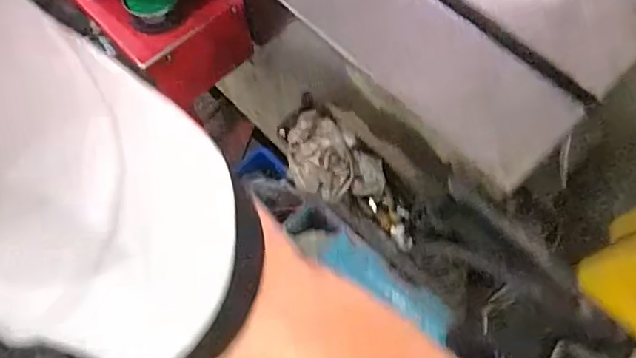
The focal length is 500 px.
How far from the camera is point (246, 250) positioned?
20.6 centimetres

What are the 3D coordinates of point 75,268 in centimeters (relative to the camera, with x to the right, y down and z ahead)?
(-7.5, 2.8, 15.6)

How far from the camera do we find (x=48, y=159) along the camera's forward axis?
14.2 centimetres

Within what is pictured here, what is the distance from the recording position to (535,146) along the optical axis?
466 mm

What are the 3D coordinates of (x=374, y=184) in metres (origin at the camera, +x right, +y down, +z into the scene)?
(0.080, 0.007, 0.715)

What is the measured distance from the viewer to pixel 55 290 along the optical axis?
6.21 inches

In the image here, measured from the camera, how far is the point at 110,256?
0.161 metres

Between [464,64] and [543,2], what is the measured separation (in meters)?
0.121

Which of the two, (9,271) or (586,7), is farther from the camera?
(586,7)

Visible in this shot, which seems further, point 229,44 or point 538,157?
point 229,44

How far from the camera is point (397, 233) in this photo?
0.706 meters

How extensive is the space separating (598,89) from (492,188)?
0.488 ft

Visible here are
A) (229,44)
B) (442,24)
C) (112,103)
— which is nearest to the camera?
(112,103)

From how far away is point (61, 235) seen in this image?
0.149m

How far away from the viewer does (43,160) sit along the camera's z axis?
0.464 ft

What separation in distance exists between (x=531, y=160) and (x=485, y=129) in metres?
0.050

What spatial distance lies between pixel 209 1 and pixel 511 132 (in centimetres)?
39.2

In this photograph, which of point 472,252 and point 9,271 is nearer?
point 9,271

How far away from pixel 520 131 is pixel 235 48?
398 mm

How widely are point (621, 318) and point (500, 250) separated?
0.245m

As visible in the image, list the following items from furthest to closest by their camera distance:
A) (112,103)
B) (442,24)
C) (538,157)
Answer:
1. (442,24)
2. (538,157)
3. (112,103)

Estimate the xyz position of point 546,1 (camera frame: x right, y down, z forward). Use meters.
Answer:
(0.245, -0.191, 0.529)

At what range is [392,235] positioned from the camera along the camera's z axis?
70.5 centimetres
